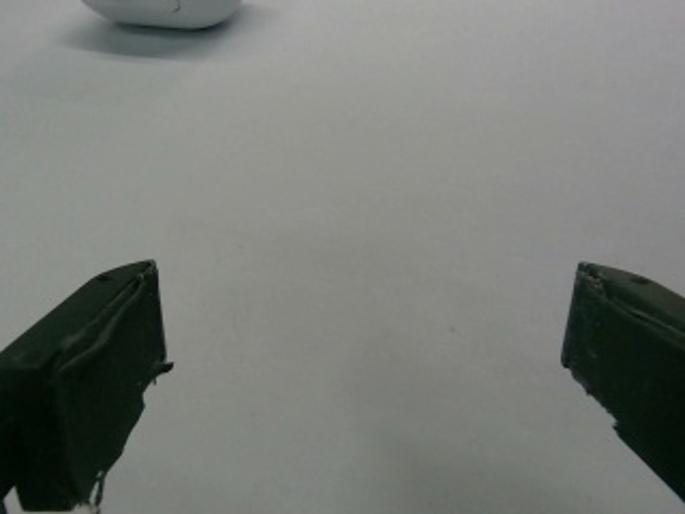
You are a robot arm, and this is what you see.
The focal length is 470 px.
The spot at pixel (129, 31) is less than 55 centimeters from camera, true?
Yep
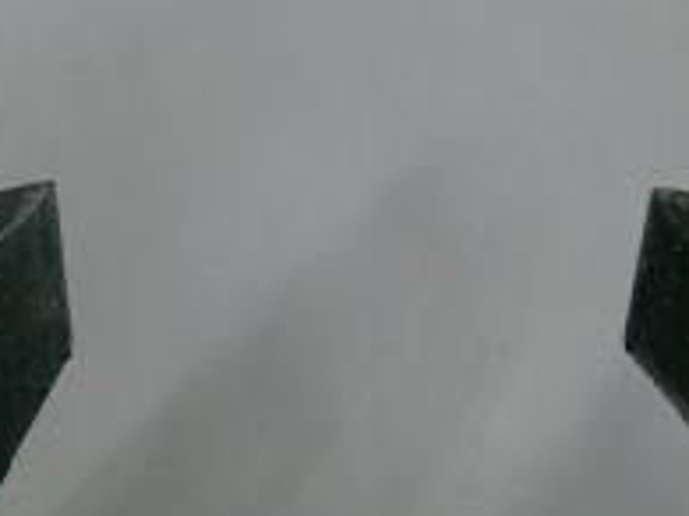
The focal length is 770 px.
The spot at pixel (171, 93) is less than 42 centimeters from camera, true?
Yep
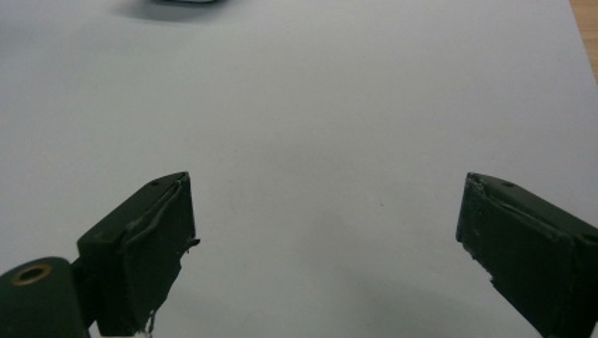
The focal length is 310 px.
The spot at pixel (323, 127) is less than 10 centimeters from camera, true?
Nope
